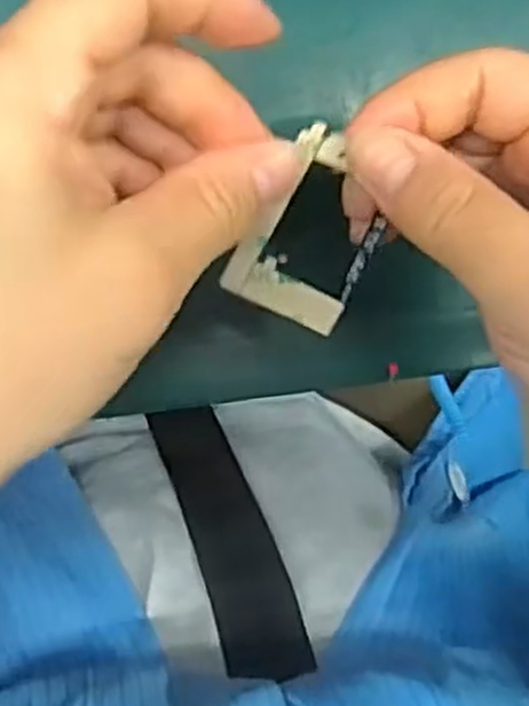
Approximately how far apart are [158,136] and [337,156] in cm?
4.7

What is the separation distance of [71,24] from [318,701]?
19.2cm

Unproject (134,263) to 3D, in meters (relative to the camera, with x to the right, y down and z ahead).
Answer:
(-0.026, -0.018, 0.175)

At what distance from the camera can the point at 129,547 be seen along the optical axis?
0.361 metres

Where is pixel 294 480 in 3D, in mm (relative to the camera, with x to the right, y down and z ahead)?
(12, 54, 399)

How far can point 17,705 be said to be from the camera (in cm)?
26.4

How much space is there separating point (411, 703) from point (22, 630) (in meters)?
0.152

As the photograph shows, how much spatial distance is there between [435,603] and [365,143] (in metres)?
0.225

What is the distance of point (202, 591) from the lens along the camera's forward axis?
350 mm

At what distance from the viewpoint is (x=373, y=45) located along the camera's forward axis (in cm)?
30.1

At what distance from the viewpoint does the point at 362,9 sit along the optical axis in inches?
11.74

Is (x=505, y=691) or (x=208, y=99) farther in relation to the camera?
(x=505, y=691)

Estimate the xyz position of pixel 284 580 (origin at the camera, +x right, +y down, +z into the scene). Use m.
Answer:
(0.007, 0.084, 0.352)

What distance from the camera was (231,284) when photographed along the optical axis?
23.9 centimetres

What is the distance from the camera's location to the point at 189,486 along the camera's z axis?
385 millimetres

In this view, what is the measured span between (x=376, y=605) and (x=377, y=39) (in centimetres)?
21.3

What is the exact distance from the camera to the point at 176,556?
0.357 meters

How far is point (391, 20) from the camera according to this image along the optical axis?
0.988 ft
